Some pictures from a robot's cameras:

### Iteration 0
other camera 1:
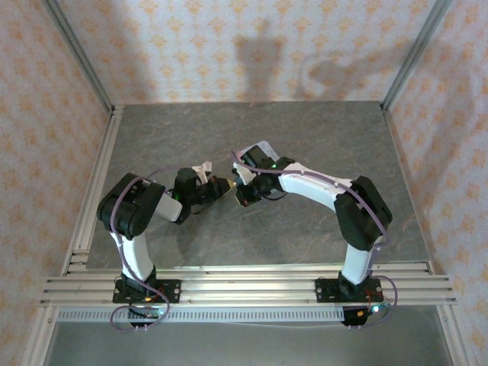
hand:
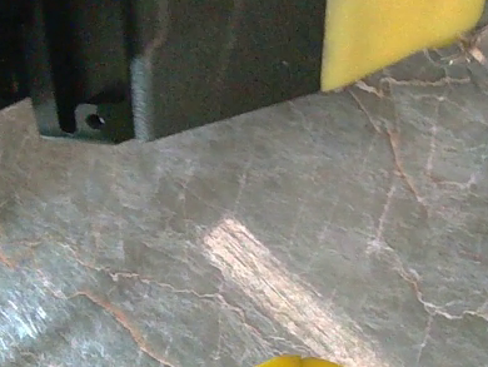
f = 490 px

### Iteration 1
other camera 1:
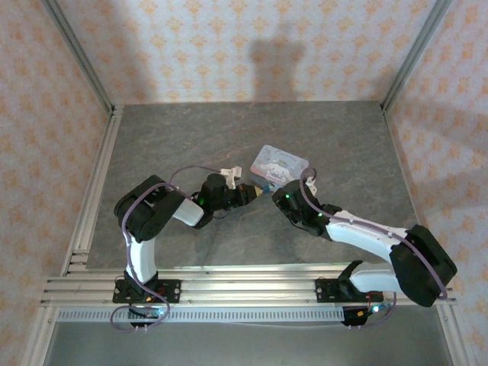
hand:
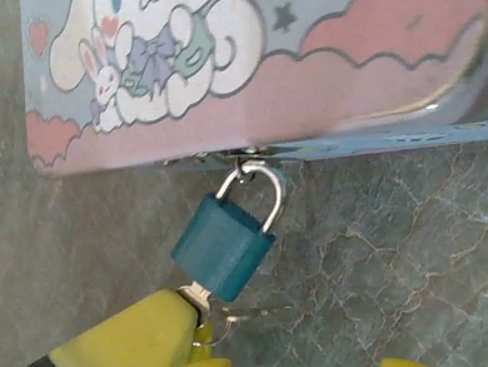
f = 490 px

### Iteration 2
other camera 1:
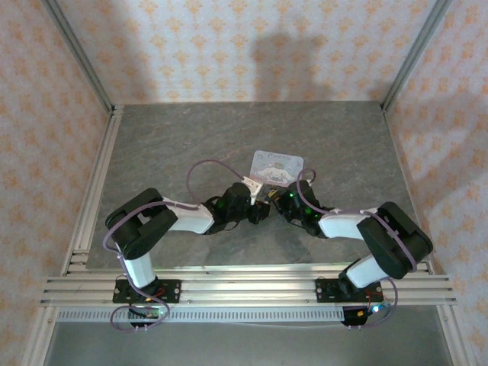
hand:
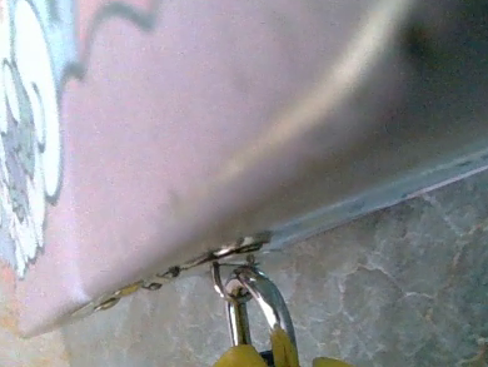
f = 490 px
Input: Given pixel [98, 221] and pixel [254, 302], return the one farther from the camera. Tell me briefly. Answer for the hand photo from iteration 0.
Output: Pixel [98, 221], by depth.
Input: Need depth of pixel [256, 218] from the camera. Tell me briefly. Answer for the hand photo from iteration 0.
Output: About 17.0 cm from the camera.
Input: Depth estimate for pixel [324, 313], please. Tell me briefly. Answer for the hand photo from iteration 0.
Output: Close to 16.0 cm.
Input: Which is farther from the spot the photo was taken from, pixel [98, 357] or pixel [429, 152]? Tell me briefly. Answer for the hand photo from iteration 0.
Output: Pixel [98, 357].
